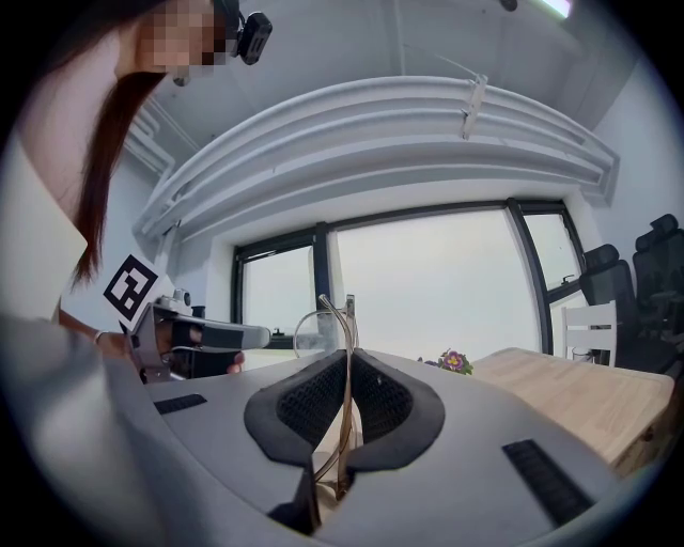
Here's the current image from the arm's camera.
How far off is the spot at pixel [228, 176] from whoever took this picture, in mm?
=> 851mm
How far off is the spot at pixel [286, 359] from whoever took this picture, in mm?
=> 1117mm
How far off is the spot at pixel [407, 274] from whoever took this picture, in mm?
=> 1130mm
